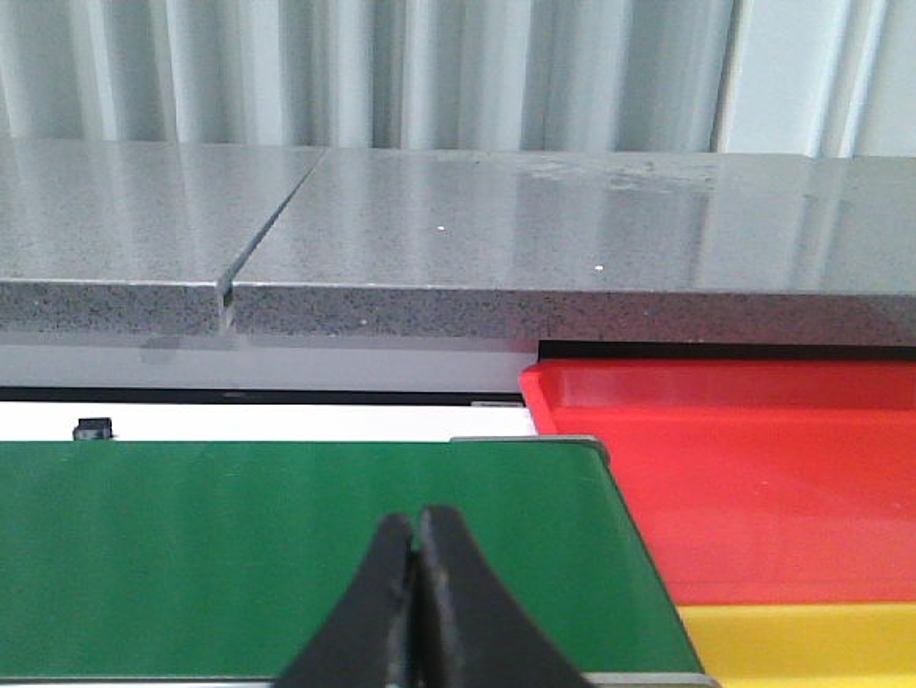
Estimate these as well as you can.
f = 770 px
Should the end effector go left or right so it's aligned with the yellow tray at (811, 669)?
right
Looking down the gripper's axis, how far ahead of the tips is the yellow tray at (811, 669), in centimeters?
about 15.8 centimeters
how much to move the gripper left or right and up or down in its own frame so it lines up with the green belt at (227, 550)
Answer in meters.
left by 0.073 meters; down by 0.101 meters
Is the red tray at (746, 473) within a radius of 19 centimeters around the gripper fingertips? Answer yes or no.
no
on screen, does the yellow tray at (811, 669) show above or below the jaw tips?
below
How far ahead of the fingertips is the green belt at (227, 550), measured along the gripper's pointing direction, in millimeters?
about 156 millimeters
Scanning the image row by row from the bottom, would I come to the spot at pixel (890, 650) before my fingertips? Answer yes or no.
yes
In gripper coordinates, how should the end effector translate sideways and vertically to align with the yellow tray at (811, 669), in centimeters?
right by 16.4 centimeters; down by 16.3 centimeters
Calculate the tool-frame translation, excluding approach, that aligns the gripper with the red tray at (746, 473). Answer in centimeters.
right by 20.5 centimeters; down by 16.1 centimeters
